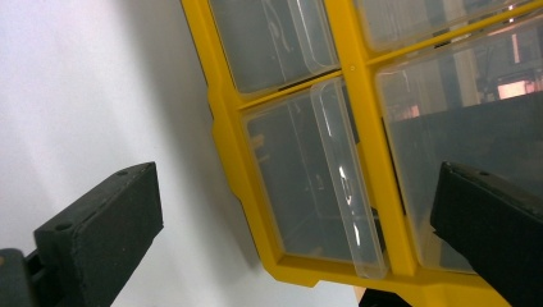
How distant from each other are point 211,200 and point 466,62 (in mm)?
169

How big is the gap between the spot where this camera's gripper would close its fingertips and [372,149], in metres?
0.059

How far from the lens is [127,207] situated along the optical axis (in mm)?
60

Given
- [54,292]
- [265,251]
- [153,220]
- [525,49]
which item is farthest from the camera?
[265,251]

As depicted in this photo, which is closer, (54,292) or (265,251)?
(54,292)

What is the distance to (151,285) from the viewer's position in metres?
0.161

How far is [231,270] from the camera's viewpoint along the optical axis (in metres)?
0.206

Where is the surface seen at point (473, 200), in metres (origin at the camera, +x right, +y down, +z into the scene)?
(0.057, 0.013, 0.078)

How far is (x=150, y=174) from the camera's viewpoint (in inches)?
2.86

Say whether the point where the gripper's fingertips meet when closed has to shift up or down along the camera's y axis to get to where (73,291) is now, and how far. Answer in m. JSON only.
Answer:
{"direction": "down", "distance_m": 0.017}

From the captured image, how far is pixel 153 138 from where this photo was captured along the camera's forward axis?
0.174 m

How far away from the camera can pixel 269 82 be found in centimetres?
18.2

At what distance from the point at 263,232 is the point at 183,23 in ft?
0.541

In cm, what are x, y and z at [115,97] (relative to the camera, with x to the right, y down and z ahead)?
(-9.0, -3.2, 16.1)

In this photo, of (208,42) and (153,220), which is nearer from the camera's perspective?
(153,220)

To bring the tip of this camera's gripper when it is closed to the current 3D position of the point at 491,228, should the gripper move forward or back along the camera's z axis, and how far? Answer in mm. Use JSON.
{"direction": "back", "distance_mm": 39}

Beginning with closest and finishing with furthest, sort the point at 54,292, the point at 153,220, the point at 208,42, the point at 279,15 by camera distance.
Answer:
the point at 54,292 → the point at 153,220 → the point at 279,15 → the point at 208,42

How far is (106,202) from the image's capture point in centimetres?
5.4

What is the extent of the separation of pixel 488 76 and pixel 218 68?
0.152m

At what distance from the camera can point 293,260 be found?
0.203m

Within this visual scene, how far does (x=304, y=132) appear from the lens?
0.172 metres

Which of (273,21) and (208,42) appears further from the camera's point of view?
(208,42)

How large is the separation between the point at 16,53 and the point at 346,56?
158 millimetres

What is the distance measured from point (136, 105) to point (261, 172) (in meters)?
0.093

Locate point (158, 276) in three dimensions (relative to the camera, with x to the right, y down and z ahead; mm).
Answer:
(-67, 74, 164)

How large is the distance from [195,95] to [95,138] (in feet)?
0.247

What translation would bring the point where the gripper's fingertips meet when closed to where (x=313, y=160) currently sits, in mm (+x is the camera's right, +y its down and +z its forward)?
(17, -2, 61)
